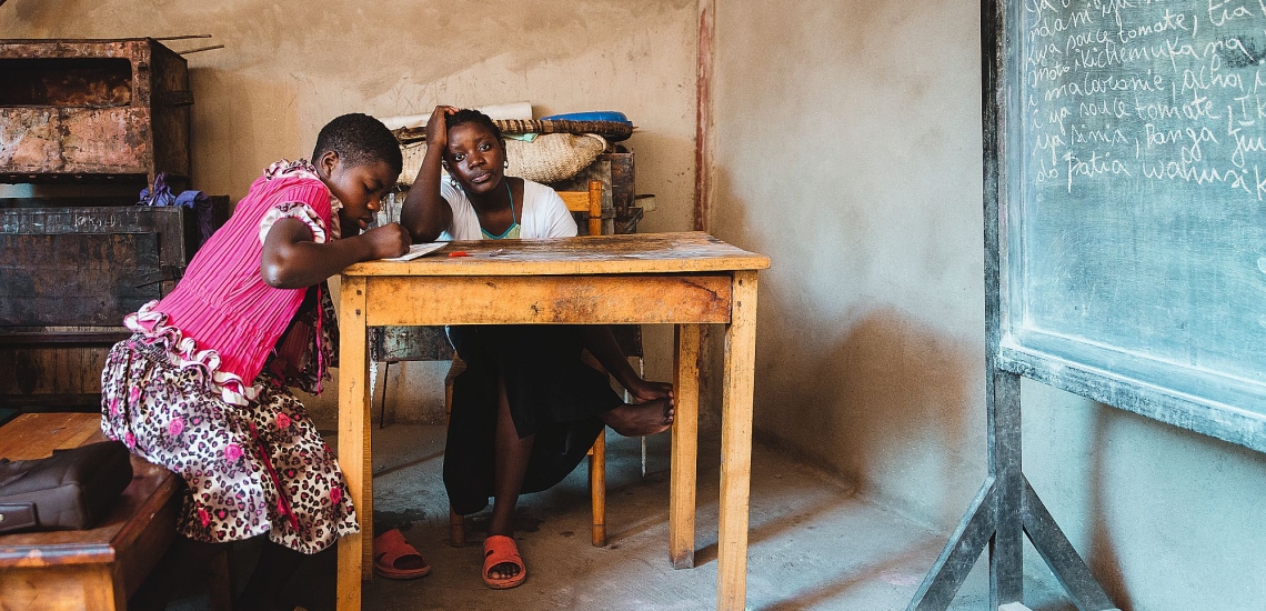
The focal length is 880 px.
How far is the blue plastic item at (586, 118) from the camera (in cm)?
369.7
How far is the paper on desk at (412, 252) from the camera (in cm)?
197.7
